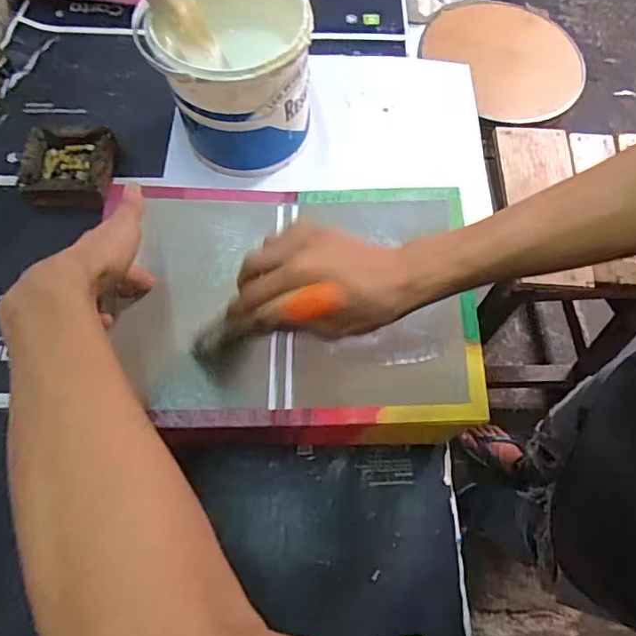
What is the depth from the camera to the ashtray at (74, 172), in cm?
68.2
